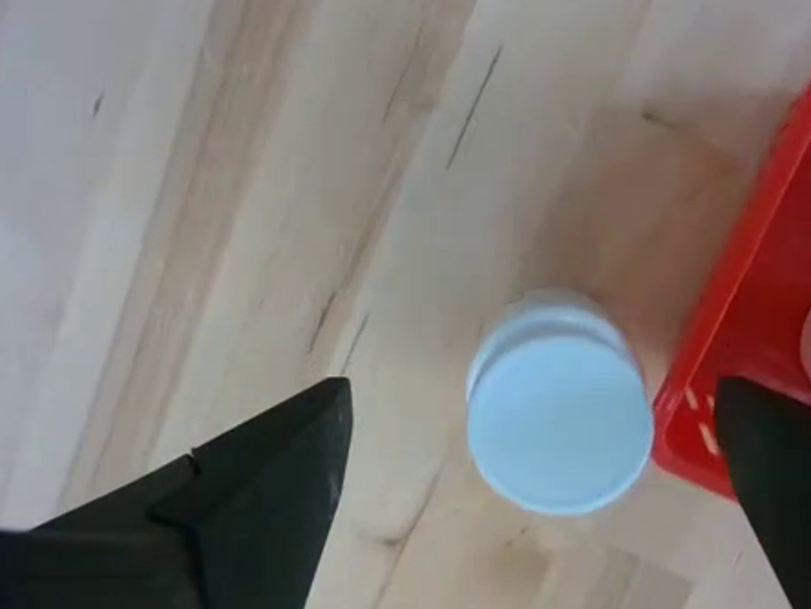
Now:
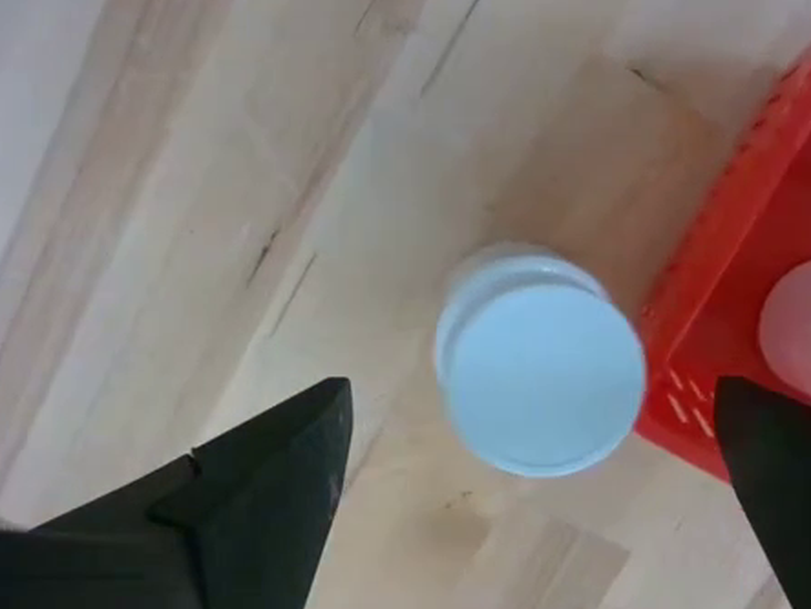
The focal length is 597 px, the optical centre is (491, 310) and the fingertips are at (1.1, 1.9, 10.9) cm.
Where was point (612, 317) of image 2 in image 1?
[616, 361]
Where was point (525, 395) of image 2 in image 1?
[541, 439]
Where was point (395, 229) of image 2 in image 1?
[436, 286]
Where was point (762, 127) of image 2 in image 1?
[774, 152]
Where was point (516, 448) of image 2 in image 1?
[537, 490]
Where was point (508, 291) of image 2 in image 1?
[523, 342]
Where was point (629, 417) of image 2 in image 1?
[643, 452]
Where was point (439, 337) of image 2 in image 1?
[468, 386]
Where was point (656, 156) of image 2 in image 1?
[677, 193]
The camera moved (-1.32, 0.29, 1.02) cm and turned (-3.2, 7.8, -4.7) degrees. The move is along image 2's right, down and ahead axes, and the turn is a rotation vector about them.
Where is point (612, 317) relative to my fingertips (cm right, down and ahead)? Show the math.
Same point in image 1: (616, 361)
Lens distortion: small
Corrected for the turn = (616, 361) rotated by (3.2, -7.8, 4.7) degrees = (530, 333)
Shift in x = 530 − 612 = -82 px
Pixels from centre = 530 − 491 = 39 px
Depth = (focal length × move right − pixels from centre × move ahead) / shift = (597 × (-1.32) − 39 × 1.02) / (-82) = (-788.04 − 39.78) / (-82) = -827.82 / (-82) = 10.1 cm
Right of the camera = (x − centre x) × depth / focal length = (612 − 491) × 10.1 / 597 = 2.0 cm
Down from the camera = (y − centre y) × depth / focal length = (317 − 310) × 10.1 / 597 = 0.1 cm
From the fingertips = (right, down, depth) − fingertips = (2.0, 0.1, 10.1) − (1.1, 1.9, 10.9) = (0.9, -1.8, -0.8) cm
Would the fingertips close on that exact spot? no
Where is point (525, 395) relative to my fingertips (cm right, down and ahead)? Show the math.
Same point in image 1: (541, 439)
Lens distortion: small
Corrected for the turn = (541, 439) rotated by (3.2, -7.8, 4.7) degrees = (450, 405)
Shift in x = 450 − 525 = -75 px
Pixels from centre = 450 − 491 = -41 px
Depth = (focal length × move right − pixels from centre × move ahead) / shift = (597 × (-1.32) − (-41) × 1.02) / (-75) = (-788.04 − (-41.82)) / (-75) = -746.22 / (-75) = 9.9 cm
Right of the camera = (x − centre x) × depth / focal length = (525 − 491) × 9.9 / 597 = 0.6 cm
Down from the camera = (y − centre y) × depth / focal length = (395 − 310) × 9.9 / 597 = 1.4 cm
From the fingertips = (right, down, depth) − fingertips = (0.6, 1.4, 9.9) − (1.1, 1.9, 10.9) = (-0.5, -0.5, -1.0) cm
Would the fingertips close on that exact spot? yes
